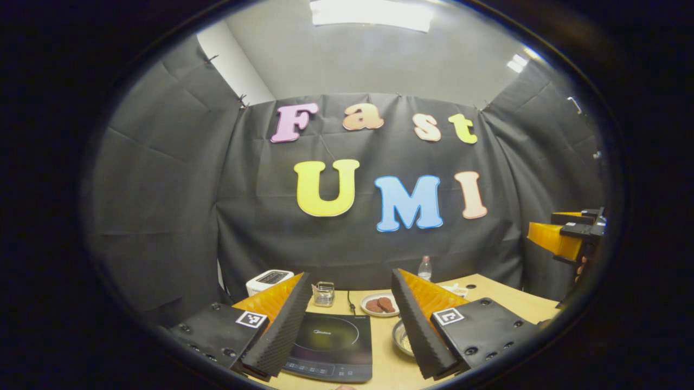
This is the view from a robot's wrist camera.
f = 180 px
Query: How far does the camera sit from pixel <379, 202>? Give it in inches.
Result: ~34.9 inches
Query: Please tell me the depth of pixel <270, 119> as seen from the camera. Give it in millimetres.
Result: ~1015 millimetres
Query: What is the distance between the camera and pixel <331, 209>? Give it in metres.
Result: ~0.885 metres
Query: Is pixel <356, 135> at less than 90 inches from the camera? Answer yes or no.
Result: yes
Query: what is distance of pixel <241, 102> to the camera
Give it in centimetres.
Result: ~106.8 centimetres
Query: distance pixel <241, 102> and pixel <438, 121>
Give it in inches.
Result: ~63.0 inches
